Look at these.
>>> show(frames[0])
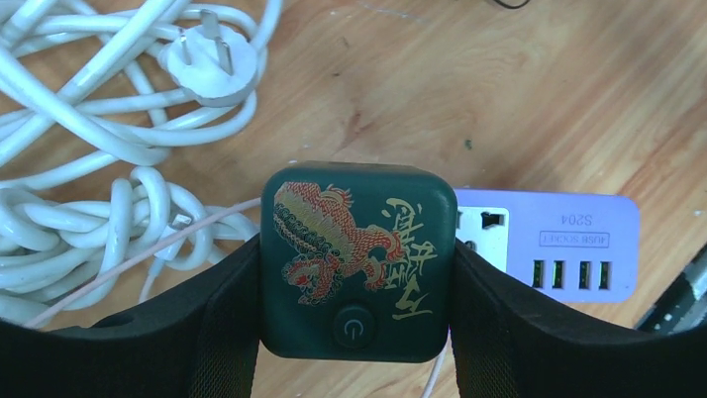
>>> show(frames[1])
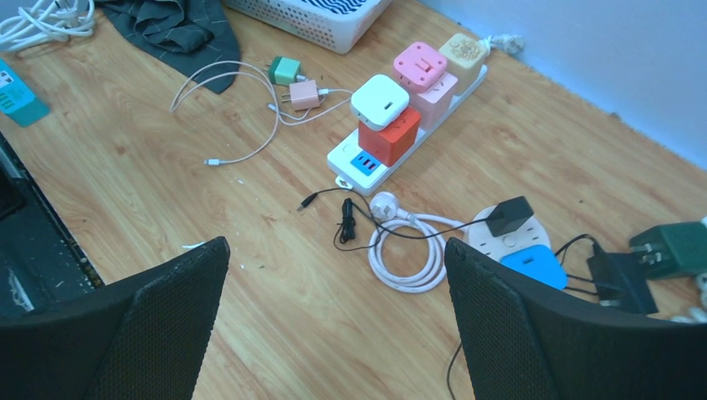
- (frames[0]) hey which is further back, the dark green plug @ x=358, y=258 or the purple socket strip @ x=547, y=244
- The purple socket strip is farther.
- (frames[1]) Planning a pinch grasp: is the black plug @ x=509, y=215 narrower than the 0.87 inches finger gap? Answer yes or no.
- No
